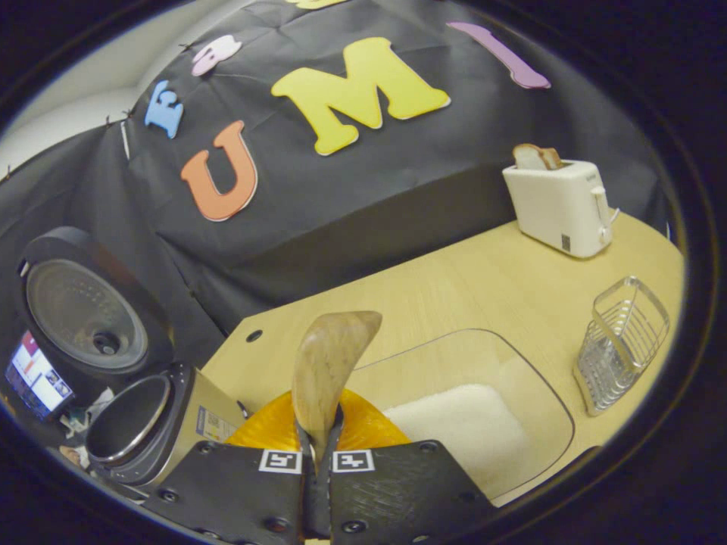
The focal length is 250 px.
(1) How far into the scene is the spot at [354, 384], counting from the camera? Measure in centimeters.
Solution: 32.2
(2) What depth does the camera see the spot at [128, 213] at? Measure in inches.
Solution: 25.2
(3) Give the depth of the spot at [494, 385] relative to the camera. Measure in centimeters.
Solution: 22.7
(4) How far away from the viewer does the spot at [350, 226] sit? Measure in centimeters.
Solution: 64.1
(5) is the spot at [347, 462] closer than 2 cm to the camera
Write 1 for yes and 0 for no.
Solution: 0
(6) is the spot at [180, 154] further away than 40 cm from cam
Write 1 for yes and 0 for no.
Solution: 1
